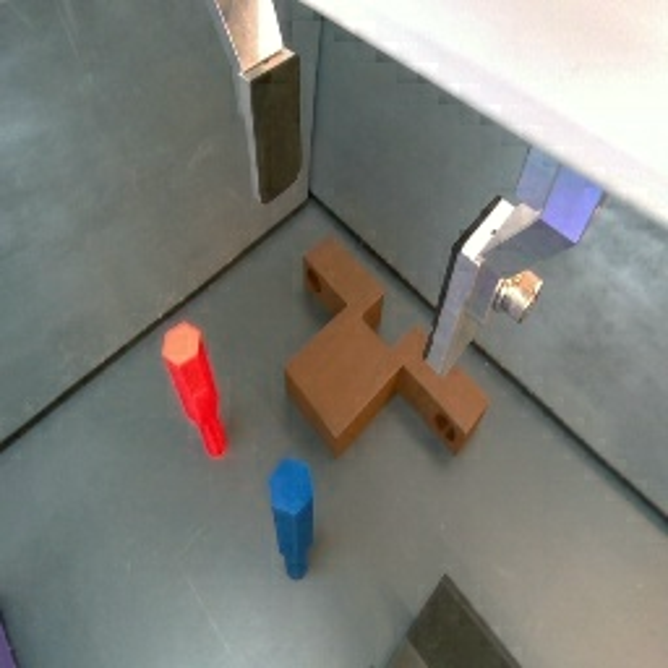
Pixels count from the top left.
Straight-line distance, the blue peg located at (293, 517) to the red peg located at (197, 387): 3.7 inches.
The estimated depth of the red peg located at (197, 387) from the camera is 9.7 inches.
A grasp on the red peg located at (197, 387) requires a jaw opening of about 0.9 inches.
